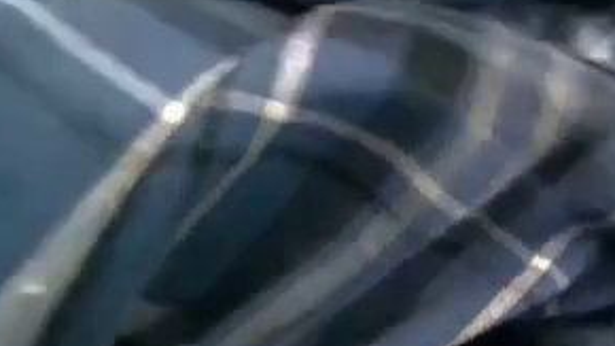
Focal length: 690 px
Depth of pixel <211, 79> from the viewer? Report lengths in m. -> It's about 0.074 m away.
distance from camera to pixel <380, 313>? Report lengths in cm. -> Roughly 7.0 cm from the viewpoint.
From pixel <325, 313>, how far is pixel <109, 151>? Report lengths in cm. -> Around 2.7 cm, point to point.
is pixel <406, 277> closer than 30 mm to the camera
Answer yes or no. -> no
